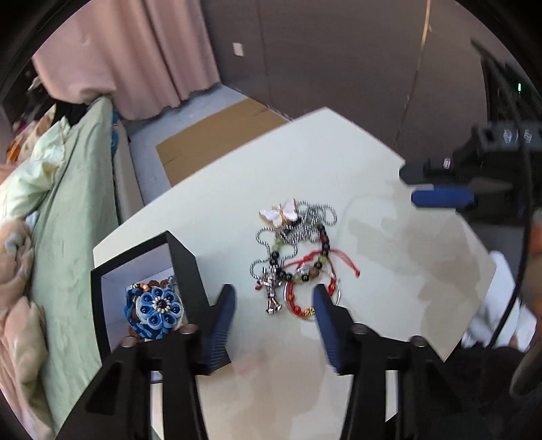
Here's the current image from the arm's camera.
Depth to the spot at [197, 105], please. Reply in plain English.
Approximately 118.6 cm.

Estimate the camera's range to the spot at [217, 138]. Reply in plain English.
96.4 cm or so.

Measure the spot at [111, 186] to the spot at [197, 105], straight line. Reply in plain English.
roughly 107.9 cm

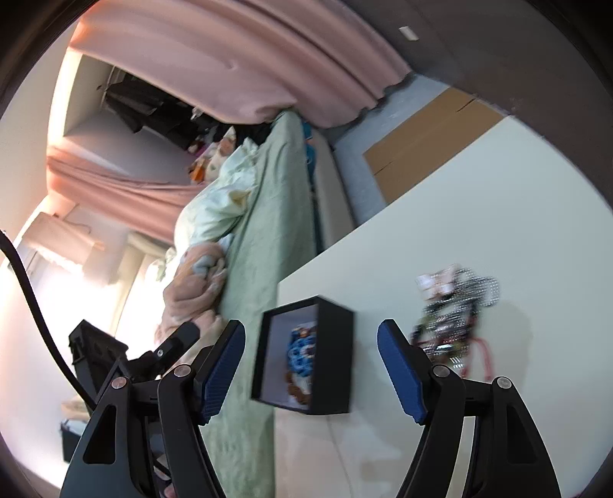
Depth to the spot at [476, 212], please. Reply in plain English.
Approximately 17.8 cm.

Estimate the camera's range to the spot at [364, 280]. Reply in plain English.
26.4 cm or so.

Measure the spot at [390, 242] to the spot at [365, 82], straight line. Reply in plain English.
roughly 138.3 cm

